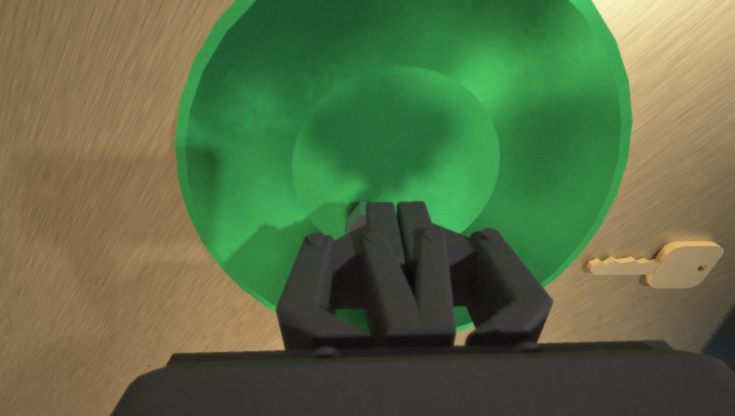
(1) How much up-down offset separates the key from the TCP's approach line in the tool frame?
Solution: down 0.038 m
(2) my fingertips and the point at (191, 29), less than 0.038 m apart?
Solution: no
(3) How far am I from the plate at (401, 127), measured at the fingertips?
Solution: approx. 0.037 m
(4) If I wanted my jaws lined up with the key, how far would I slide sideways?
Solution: right 0.132 m
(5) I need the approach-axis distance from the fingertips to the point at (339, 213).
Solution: approx. 0.024 m
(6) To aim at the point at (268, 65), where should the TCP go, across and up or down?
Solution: left 0.037 m; up 0.050 m
